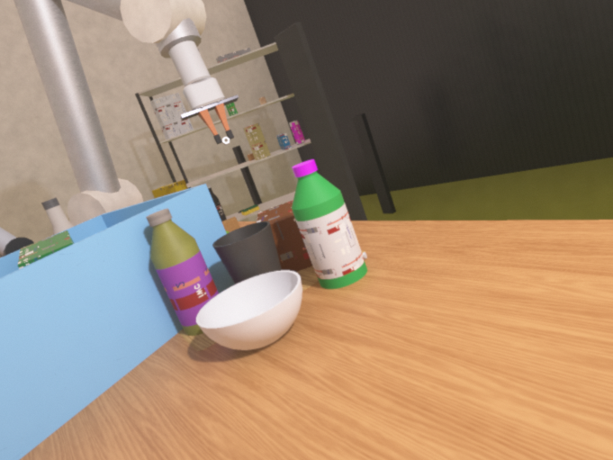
Taking depth into account, what's the distance between the spot at pixel [46, 58] and the spot at pixel [71, 69]? Answer: 1.8 inches.
Looking at this photo, what's the depth of the cup at [248, 251]? Answer: 22.6 inches.
How much distance separates the camera from the bowl at [250, 304]? Answer: 22.3 inches.
Figure out whether the bottle at [326, 229] or the spot at pixel [46, 58] is nearer the camera. Answer: The bottle at [326, 229].
How far is the spot at pixel [181, 352] from where the picture was taken? Answer: 22.1 inches.
Checking: how far is the spot at pixel [224, 100] from my camera right now? Answer: 33.8 inches.
